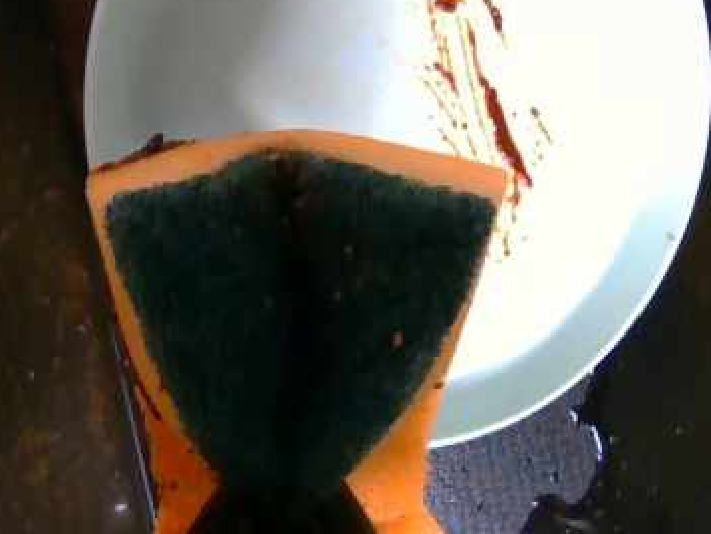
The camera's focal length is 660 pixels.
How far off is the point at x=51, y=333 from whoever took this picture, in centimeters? About 19.3 cm
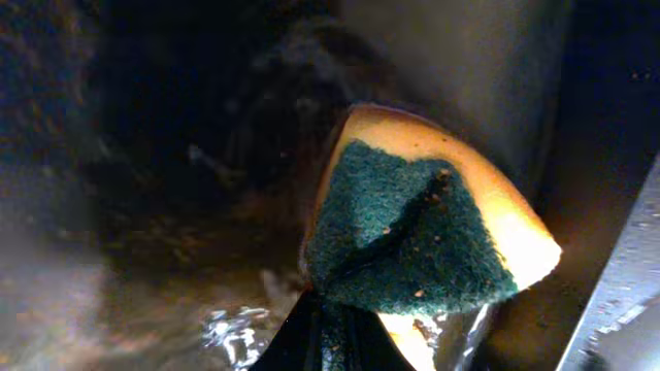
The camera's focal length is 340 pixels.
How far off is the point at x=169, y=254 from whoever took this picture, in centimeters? About 8.1 cm
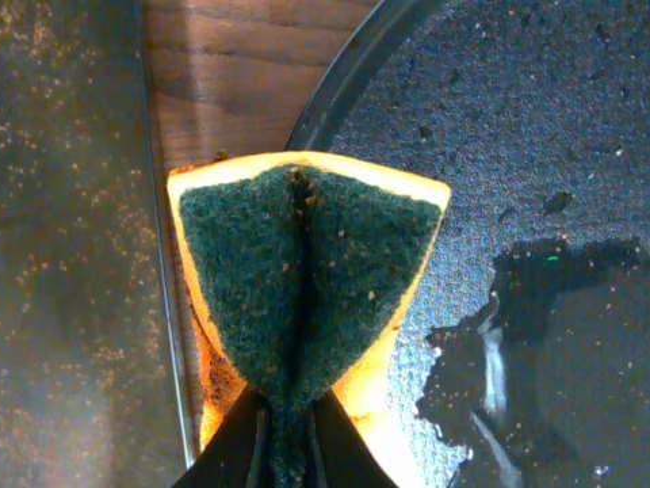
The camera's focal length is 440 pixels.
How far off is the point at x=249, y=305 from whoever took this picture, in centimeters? About 8.4 cm
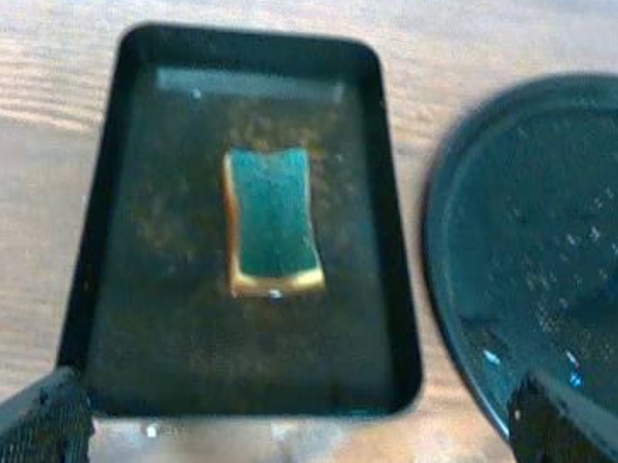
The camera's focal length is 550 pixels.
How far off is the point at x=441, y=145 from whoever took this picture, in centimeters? About 41.7 cm
